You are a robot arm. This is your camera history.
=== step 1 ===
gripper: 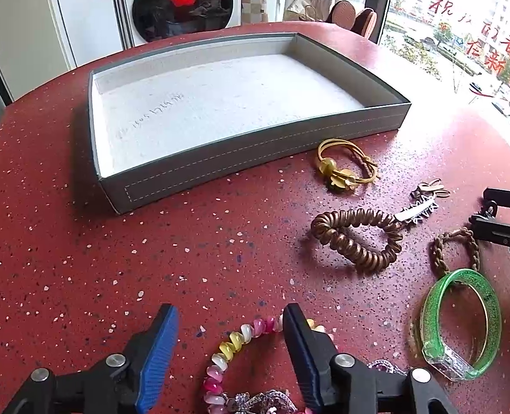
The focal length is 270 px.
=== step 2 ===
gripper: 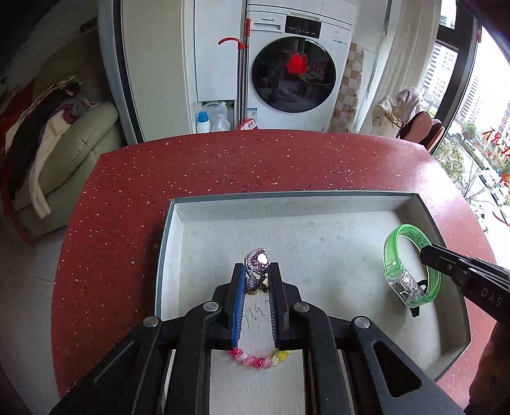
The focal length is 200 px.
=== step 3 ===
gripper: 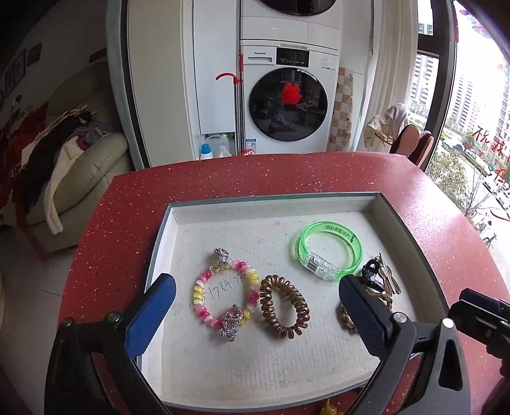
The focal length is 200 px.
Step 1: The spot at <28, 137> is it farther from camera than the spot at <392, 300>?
yep
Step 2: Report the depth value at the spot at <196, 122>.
about 946 mm
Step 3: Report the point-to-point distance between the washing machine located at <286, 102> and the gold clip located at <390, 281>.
about 1142 mm
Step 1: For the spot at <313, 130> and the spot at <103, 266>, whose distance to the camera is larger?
the spot at <313, 130>
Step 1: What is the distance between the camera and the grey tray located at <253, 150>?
about 177 mm
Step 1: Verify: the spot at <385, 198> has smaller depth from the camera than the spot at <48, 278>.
nope
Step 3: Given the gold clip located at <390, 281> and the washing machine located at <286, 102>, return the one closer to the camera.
the gold clip
